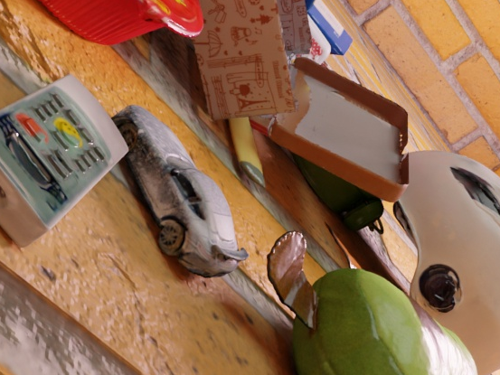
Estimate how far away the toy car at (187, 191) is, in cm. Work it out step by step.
Edge pixels: (138, 105), (206, 277)
Real size: about 11.1 cm
Apparent size = sqrt((206 - 138)^2 + (277 - 105)^2) = 185 px
Focal length: about 830 px
Distance from the camera = focal length * real size / apparent size = 830 * 11.1 / 185 = 49.8 cm
